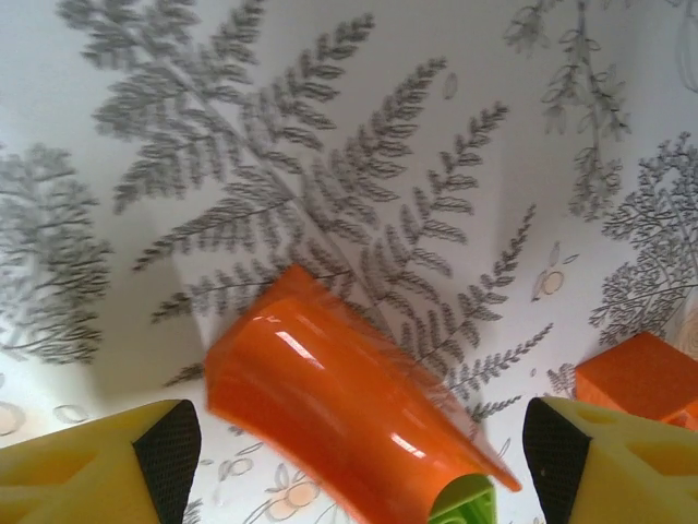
[request] If the two objects were slid sideways until they lined up along the camera's line of sight, which would be blocked from view, the orange curved lego at (301, 373) or the small orange plastic brick at (646, 379)?
[reply] The small orange plastic brick
[request] Would a block dropped immediately to the image-left of the orange curved lego at (301, 373) crowd the space between the orange curved lego at (301, 373) and the small orange plastic brick at (646, 379)?
[reply] No
[request] If this image were shown on a transparent display and viewed from its back, is the small orange plastic brick at (646, 379) to the left or right of the orange curved lego at (301, 373)?
[reply] Left
[request] Under the rule 'ignore the orange curved lego at (301, 373) unless it is the nearer of it and the small orange plastic brick at (646, 379) to the lens', is the orange curved lego at (301, 373) ignored?
[reply] No
